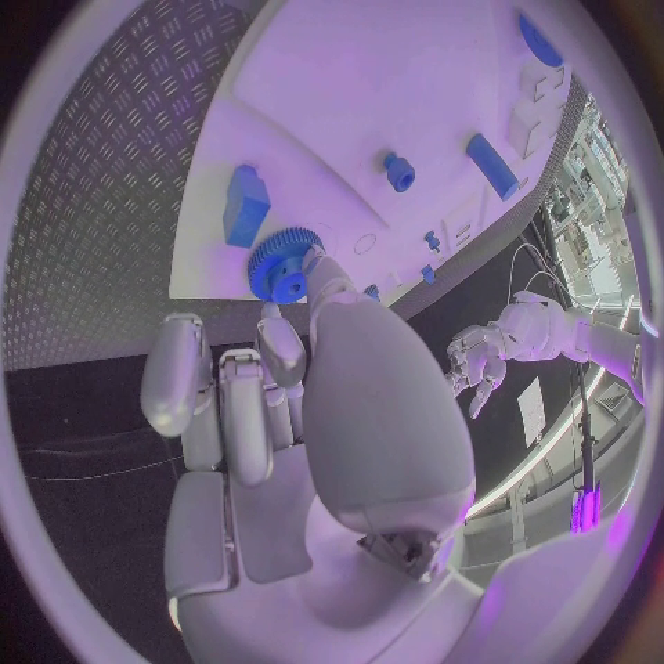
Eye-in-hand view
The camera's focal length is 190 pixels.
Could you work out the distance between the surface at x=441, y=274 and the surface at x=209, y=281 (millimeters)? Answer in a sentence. The distance is about 458 millimeters.
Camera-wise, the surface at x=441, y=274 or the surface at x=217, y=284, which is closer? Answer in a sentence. The surface at x=217, y=284 is in front.
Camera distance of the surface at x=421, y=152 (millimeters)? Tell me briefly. Close to 81 millimeters.
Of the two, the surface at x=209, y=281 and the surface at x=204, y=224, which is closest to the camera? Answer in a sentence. It's the surface at x=204, y=224.
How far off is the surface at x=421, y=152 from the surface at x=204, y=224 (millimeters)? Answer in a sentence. It comes to 127 millimeters.
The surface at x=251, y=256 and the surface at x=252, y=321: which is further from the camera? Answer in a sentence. The surface at x=252, y=321 is the more distant one.
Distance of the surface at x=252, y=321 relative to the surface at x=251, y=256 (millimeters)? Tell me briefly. Approximately 96 millimeters.
